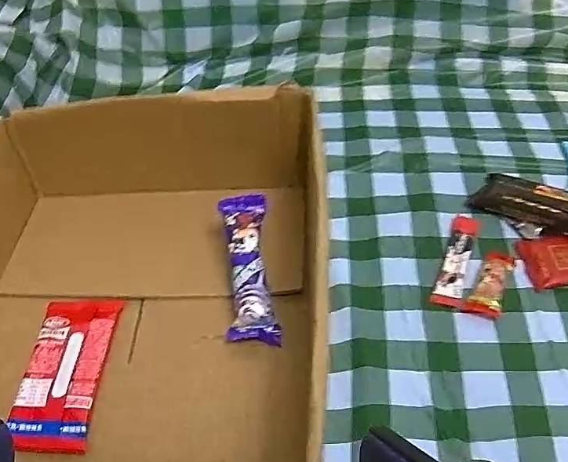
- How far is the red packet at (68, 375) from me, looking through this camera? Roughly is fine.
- 38 cm
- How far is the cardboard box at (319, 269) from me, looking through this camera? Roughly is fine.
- 33 cm
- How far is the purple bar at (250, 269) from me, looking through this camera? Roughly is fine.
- 43 cm
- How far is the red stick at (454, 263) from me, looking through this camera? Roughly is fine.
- 49 cm
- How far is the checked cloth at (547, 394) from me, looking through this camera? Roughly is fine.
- 39 cm
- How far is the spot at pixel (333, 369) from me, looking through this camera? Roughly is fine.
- 43 cm
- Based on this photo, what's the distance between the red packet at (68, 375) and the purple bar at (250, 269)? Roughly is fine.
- 15 cm
